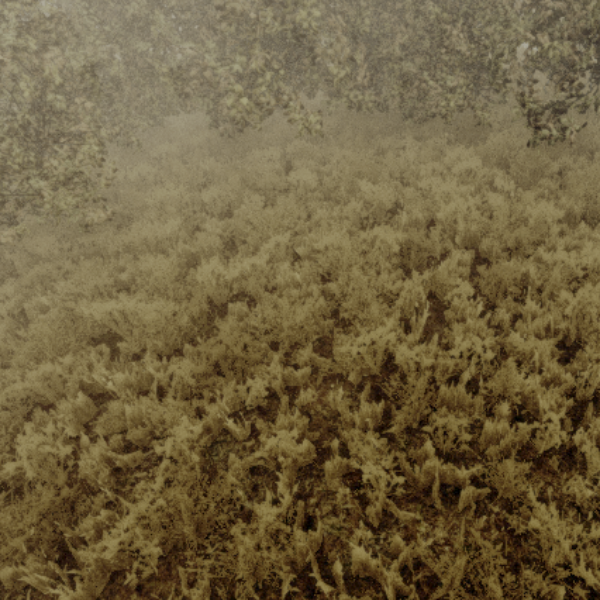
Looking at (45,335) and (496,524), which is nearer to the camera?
(496,524)

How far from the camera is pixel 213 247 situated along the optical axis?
23.1ft

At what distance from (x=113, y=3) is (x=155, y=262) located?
538 centimetres

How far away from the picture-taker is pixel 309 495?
4.24 meters

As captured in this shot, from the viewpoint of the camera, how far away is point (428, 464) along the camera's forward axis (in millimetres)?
3866

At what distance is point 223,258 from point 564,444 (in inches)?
199

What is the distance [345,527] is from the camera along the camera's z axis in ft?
13.1

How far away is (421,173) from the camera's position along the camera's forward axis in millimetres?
7704

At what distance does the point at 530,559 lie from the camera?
139 inches

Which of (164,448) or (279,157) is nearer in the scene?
(164,448)

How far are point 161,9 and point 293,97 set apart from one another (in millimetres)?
3068

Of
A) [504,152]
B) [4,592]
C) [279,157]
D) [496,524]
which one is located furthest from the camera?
[279,157]

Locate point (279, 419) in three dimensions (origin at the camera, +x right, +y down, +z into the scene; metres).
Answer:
(-0.17, 1.13, 4.62)

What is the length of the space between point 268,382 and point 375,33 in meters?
7.28

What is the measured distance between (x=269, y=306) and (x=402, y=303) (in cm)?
157

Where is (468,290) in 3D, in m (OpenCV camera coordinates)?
(2.05, -0.12, 5.28)

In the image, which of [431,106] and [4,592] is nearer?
[4,592]

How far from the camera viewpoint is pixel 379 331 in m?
4.65

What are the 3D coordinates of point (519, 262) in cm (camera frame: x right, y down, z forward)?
(285, -49, 553)

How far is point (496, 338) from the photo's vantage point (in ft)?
16.1

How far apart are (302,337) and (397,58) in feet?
19.9

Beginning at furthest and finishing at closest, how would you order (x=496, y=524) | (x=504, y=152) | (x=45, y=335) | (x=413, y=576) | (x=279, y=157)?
(x=279, y=157)
(x=504, y=152)
(x=45, y=335)
(x=496, y=524)
(x=413, y=576)

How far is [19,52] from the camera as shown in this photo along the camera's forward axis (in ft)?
20.3
